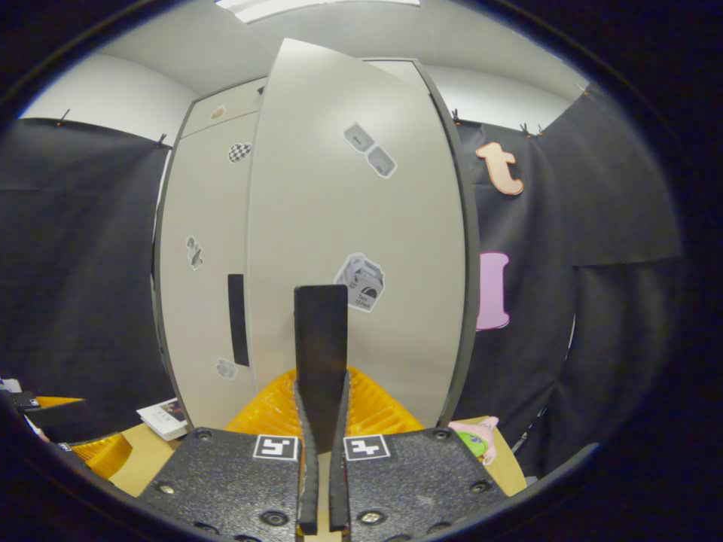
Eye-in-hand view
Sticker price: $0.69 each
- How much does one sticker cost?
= $0.69
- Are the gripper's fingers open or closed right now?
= Closed or nearly closed
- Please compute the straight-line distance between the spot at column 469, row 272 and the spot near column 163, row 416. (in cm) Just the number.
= 90.6
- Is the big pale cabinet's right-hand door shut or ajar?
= Ajar
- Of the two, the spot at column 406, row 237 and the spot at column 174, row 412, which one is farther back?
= spot at column 174, row 412
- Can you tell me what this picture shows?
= A fisheye view from a gripper with black and orange parts in front of a pale cabinet decorated with stickers, with dark cloth hanging on both sides.
